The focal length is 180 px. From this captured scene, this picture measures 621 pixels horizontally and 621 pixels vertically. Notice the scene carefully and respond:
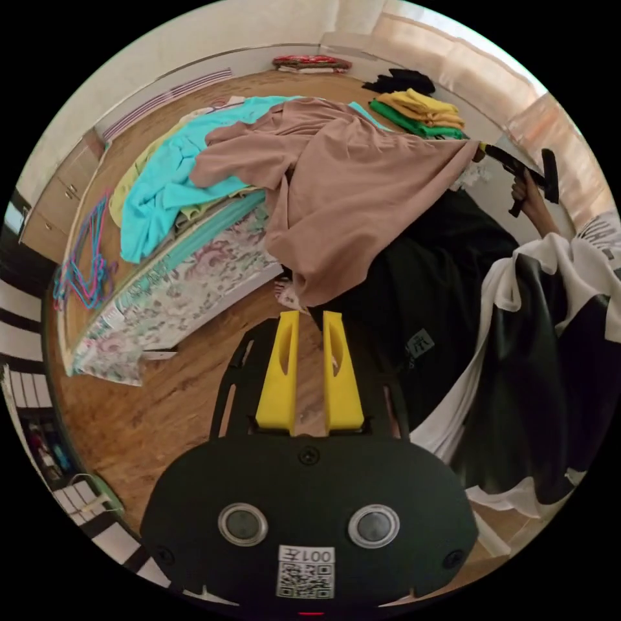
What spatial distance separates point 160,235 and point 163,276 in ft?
0.27

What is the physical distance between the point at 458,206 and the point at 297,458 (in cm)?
39.2

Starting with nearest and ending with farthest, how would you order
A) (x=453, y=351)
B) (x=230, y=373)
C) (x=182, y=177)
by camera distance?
(x=230, y=373) < (x=453, y=351) < (x=182, y=177)

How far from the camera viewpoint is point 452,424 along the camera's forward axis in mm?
141

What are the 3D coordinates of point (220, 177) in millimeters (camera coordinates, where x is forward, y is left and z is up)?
(244, 164, 243)

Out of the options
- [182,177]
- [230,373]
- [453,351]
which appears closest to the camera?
[230,373]

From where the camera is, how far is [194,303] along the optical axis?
442 millimetres

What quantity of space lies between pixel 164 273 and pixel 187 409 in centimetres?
79.5

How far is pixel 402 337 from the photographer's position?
17.6 cm

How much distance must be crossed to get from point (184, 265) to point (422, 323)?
0.42 m

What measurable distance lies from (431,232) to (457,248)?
0.05 meters

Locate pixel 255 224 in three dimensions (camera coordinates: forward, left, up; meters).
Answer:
(0.369, 0.129, 0.202)

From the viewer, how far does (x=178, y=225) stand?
262 millimetres

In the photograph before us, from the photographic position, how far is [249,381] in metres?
0.07

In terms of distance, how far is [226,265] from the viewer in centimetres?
41.9

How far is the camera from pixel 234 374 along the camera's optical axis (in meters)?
0.08

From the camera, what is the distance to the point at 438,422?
0.15 metres

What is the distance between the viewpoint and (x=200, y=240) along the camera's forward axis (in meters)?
0.29

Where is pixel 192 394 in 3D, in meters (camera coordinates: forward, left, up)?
(0.742, 0.603, -0.397)

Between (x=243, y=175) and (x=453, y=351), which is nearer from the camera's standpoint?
(x=453, y=351)

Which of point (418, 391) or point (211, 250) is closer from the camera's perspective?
point (418, 391)

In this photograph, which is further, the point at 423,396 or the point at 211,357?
the point at 211,357

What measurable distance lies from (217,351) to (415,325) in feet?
2.80
